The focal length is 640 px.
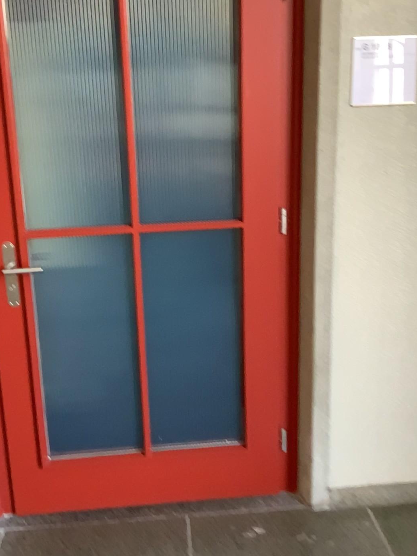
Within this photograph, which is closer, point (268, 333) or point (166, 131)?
point (166, 131)

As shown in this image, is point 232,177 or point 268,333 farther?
point 268,333

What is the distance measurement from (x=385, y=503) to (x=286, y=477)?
0.38 m

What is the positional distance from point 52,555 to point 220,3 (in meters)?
1.97

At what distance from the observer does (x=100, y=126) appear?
2.20 m

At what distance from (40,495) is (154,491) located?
43cm

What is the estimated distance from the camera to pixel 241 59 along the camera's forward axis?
2.07 meters

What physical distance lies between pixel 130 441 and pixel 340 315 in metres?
0.93

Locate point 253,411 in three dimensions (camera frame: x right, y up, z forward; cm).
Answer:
(17, -50, 243)

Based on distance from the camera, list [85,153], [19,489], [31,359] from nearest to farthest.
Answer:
[31,359] < [19,489] < [85,153]

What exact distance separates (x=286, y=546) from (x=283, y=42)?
1.73 metres

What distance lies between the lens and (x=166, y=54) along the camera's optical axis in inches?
81.6

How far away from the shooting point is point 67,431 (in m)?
2.44

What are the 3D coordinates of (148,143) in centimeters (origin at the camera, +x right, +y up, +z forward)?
(-20, 46, 215)

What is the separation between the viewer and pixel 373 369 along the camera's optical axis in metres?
2.38

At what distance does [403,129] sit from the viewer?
2.14 m

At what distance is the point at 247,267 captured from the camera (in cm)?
227

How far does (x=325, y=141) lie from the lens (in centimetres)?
212

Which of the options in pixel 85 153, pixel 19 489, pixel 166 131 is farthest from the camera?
pixel 85 153

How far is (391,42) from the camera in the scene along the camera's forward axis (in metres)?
2.05

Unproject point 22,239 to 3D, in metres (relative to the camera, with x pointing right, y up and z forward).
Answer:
(-0.63, 0.13, 2.14)

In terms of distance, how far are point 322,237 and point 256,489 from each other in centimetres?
105
